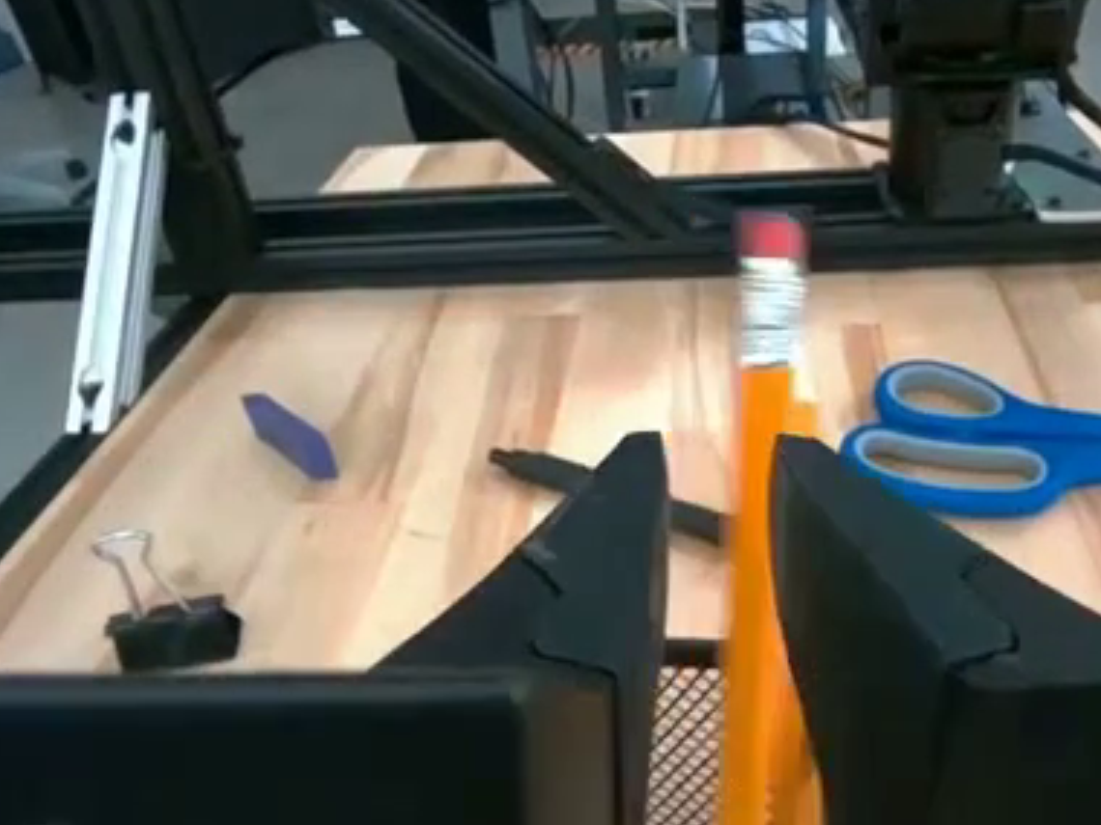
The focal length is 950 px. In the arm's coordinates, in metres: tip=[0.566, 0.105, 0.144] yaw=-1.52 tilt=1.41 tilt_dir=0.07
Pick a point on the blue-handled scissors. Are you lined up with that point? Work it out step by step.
Blue-handled scissors: pixel (1064, 447)
Going straight down, the gripper lands: below the image
Gap right in the image ~ 0.112 m
Gap up in the image ~ 0.165 m
Image right, in the arm's axes = (cos(yaw), sin(yaw)) = (cos(-1.52), sin(-1.52)) = (0.051, -0.999)
Image up, in the arm's axes = (-sin(yaw), cos(yaw)) = (0.999, 0.051)
Move = gap right * image right + gap up * image up = 0.112 * (0.051, -0.999) + 0.165 * (0.999, 0.051) = (0.171, -0.103) m
New position = tip + move = (0.566, 0.105) + (0.171, -0.103) = (0.737, 0.002) m
Length of the move = sqrt(0.171**2 + (-0.103)**2) = 0.200 m
Lined up (within 0.02 m)? 0.200 >= 0.02, so no
